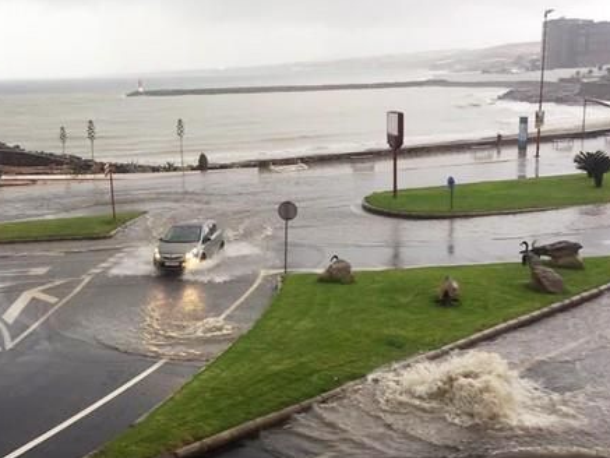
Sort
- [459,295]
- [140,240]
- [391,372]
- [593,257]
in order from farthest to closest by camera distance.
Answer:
[140,240]
[593,257]
[459,295]
[391,372]

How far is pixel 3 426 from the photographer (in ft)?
38.3

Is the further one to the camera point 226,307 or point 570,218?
point 570,218

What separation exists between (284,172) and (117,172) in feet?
47.4

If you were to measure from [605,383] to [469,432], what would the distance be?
11.5 ft

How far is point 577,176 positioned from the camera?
4012 cm

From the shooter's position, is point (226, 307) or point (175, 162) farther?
point (175, 162)

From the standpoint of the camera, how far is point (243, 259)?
24095 millimetres

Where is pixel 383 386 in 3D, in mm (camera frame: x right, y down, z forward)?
(1436, 2902, 13130)

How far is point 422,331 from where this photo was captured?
1585 centimetres

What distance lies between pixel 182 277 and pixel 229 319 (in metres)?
4.79

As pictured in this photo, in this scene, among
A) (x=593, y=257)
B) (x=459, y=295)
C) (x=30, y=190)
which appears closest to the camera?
(x=459, y=295)

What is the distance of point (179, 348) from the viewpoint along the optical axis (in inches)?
608

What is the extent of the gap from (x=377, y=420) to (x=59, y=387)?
6143 millimetres

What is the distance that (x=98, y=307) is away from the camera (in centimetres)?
1852

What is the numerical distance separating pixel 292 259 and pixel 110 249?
698 cm

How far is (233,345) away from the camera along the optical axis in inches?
600

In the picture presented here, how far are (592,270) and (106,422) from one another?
15.2 meters

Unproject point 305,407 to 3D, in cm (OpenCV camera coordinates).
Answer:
(0, 310, 1229)

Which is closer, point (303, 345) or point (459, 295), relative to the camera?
point (303, 345)

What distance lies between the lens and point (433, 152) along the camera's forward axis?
197ft

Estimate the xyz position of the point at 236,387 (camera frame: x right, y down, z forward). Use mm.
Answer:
(-1250, 2895, 12816)

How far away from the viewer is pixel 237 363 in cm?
1404
